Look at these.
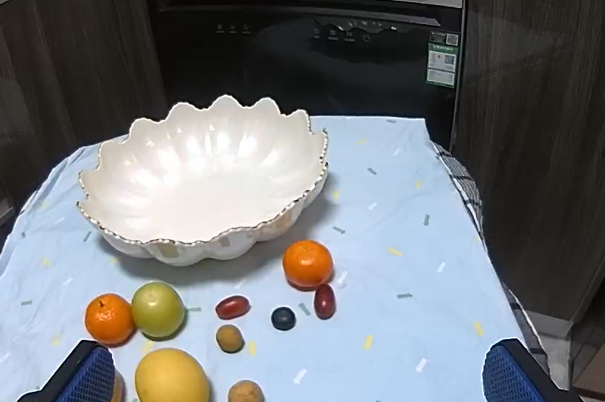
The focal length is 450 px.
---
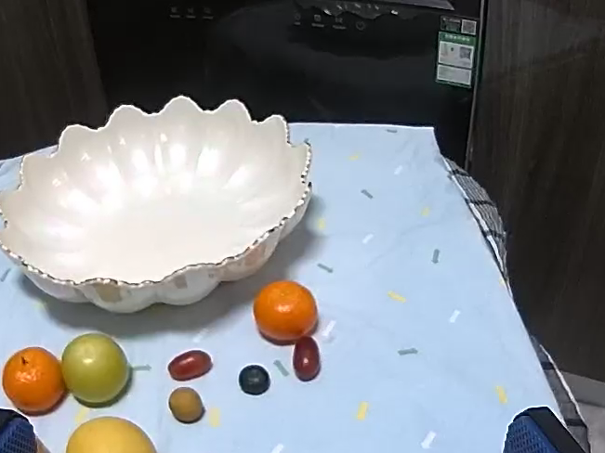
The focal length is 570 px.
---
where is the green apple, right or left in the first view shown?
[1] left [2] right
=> 1
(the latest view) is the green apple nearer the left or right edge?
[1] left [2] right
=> 1
